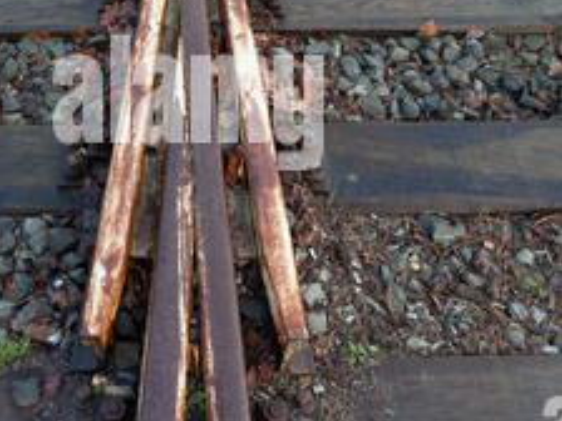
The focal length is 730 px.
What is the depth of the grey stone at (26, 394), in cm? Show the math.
Edge pixels: (26, 377), (26, 408)
Actual size ≈ 7.9 cm
Size in pixels = 408 − 377 = 31 px
Distance = focal length × actual size ÷ size in pixels = 730 × 7.9 ÷ 31 = 186.0 cm
